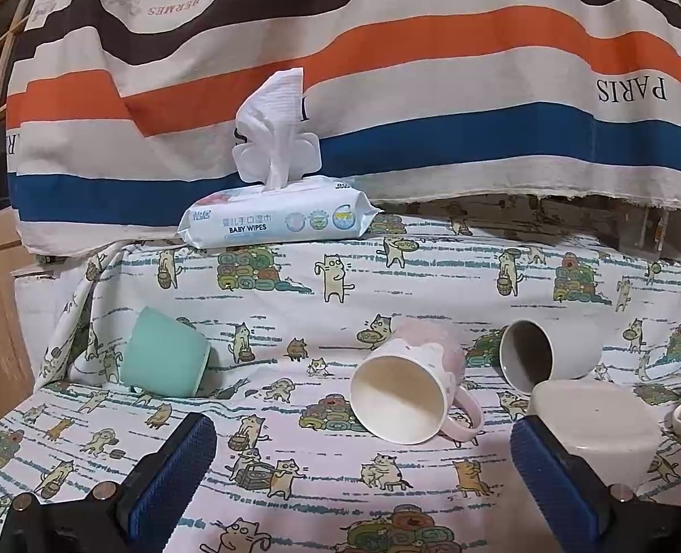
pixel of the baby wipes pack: (278, 217)
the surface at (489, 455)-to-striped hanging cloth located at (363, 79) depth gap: 15.1 cm
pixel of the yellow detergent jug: not in frame
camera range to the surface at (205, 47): 33.0 cm
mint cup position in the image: (165, 353)
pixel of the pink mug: (409, 390)
